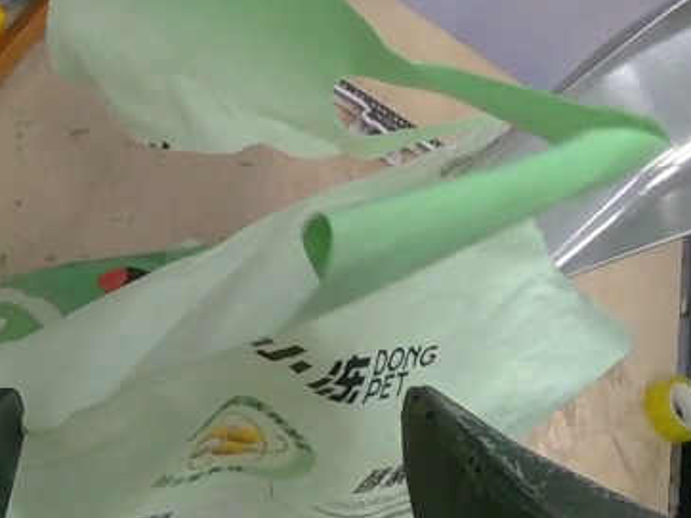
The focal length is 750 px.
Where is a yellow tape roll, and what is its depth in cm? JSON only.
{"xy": [676, 408], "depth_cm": 54.8}
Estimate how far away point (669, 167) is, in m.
0.263
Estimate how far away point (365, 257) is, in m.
0.126
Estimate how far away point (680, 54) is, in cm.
24.2
